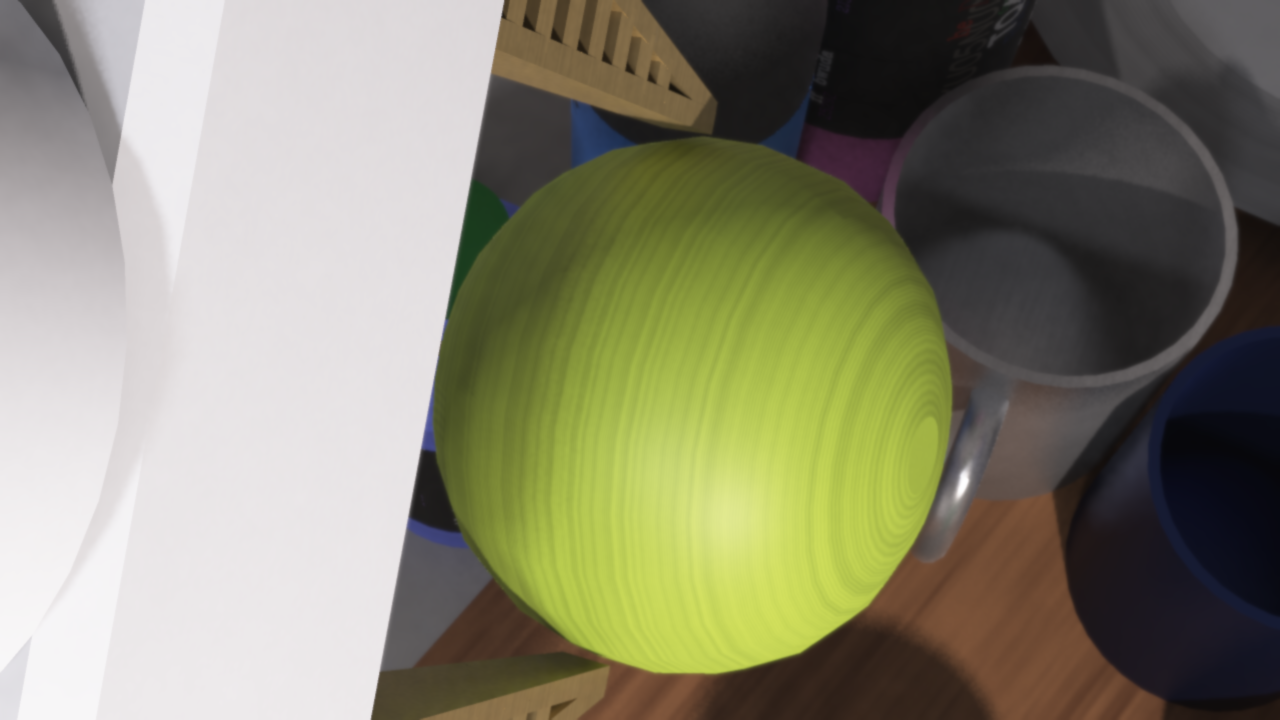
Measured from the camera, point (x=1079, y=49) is 59 centimetres away.
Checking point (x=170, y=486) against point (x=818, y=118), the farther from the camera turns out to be point (x=818, y=118).
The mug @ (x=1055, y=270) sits 58 centimetres from the camera.
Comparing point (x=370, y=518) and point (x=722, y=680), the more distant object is point (x=722, y=680).
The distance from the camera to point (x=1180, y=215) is 52 centimetres.
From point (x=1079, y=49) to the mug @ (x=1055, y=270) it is 7 centimetres.
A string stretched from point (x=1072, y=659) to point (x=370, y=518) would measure 40 centimetres.
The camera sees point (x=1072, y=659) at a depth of 54 centimetres.
